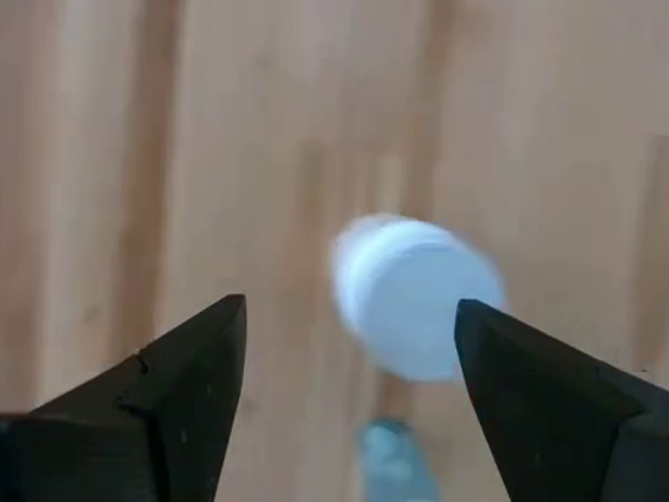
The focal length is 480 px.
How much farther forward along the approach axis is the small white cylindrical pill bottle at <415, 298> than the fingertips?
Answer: 0.03 m.
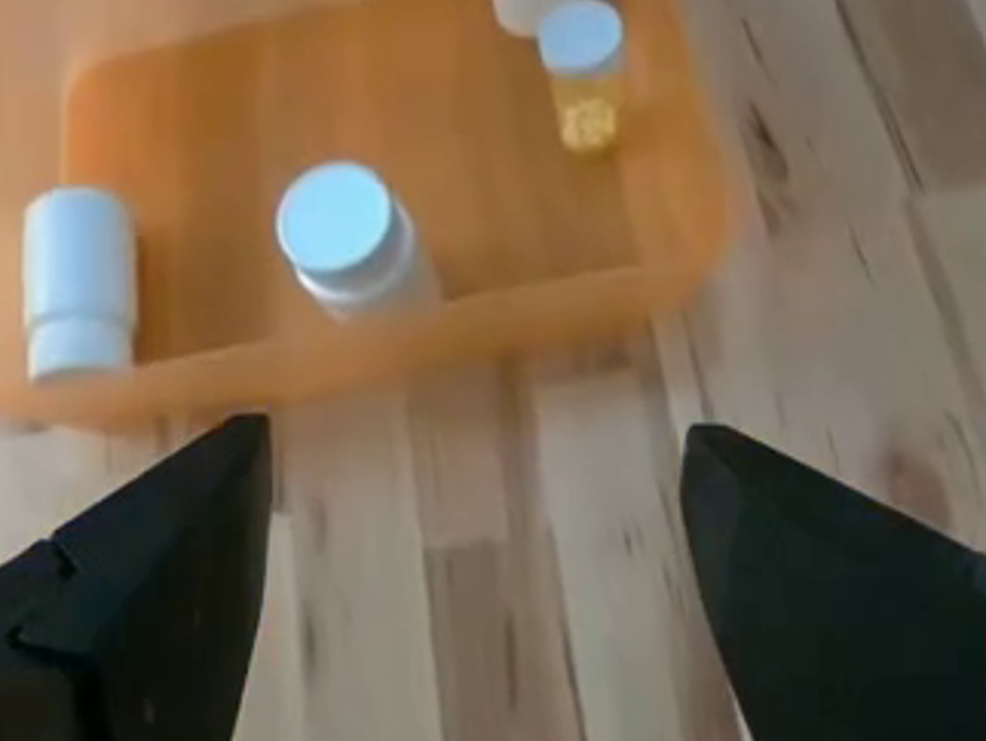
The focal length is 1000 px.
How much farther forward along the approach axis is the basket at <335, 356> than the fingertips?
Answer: 0.20 m.
